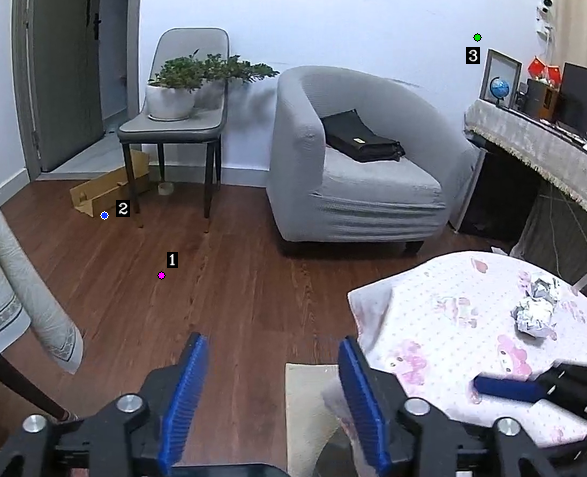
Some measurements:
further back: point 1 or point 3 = point 3
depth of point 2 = 135.7cm
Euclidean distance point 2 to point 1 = 56.4cm
